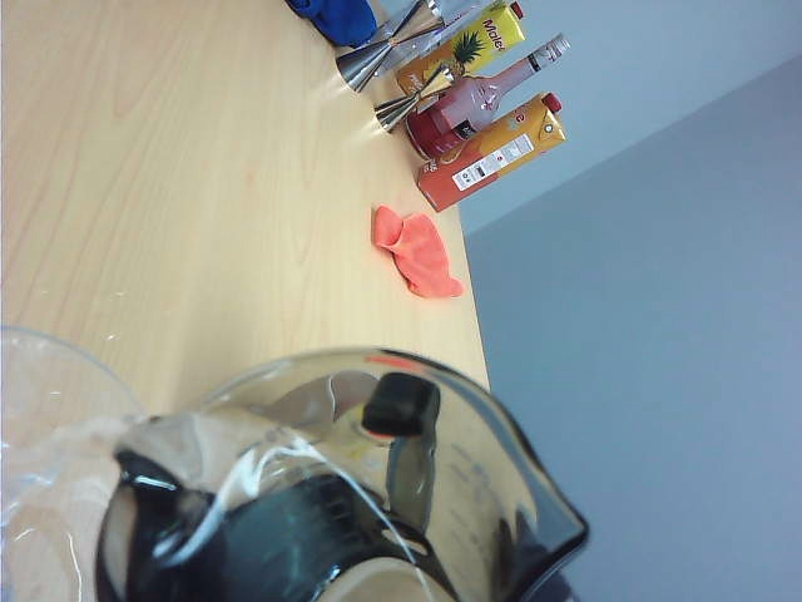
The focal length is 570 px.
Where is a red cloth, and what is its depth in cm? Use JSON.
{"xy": [414, 241], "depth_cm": 75.3}
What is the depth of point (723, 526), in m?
1.409
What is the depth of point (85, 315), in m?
0.348
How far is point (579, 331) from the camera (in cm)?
199.7
